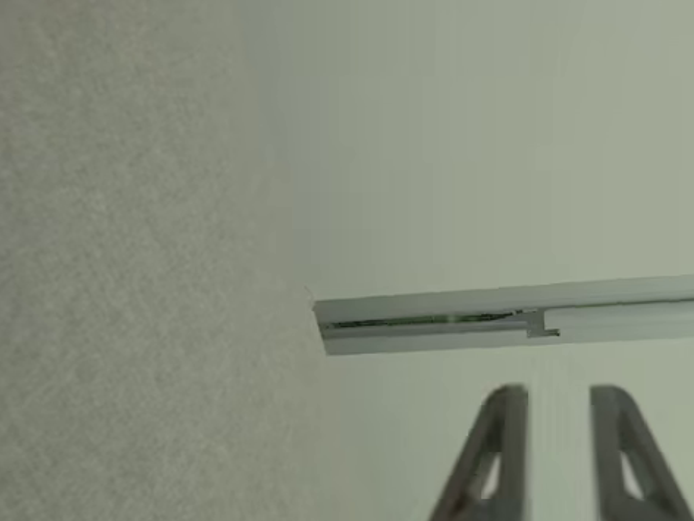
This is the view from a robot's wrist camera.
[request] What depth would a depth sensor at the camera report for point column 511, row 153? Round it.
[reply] Around 28 inches
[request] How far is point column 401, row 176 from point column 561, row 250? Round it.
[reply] Around 7 inches
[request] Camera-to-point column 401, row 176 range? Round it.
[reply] Around 29 inches
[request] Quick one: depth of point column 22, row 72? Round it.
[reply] Around 9 inches
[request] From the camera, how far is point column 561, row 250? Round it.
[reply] Around 29 inches
